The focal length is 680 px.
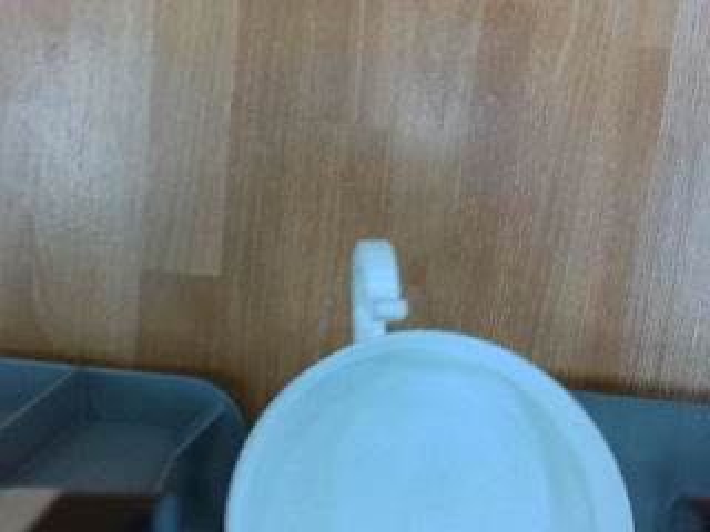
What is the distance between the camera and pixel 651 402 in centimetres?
23.0

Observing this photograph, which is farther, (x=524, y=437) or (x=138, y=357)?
(x=138, y=357)

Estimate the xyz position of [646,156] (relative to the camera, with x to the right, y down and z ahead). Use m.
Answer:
(0.098, -0.038, 0.238)

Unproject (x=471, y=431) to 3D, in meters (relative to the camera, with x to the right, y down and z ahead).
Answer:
(0.018, 0.029, 0.119)

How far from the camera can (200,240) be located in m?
0.238

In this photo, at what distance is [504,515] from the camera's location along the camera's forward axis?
0.116 m

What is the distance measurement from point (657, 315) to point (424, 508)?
163 millimetres

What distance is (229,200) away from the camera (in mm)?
236

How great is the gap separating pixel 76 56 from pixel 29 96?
2.1 cm

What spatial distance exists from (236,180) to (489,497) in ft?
0.498

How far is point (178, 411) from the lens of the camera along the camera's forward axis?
0.766 feet

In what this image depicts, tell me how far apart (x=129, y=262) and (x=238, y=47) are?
83 millimetres

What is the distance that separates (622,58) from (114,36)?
17.1 cm

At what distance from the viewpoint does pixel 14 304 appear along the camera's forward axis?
239 millimetres

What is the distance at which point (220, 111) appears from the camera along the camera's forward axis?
0.231 meters

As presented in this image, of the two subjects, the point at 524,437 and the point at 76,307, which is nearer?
the point at 524,437

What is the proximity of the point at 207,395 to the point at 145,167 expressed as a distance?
0.266 feet

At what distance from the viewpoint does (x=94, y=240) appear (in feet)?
0.776

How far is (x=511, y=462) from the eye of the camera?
0.118 meters

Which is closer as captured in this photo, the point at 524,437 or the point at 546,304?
the point at 524,437

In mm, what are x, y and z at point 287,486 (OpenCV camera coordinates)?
(-13, 37, 112)
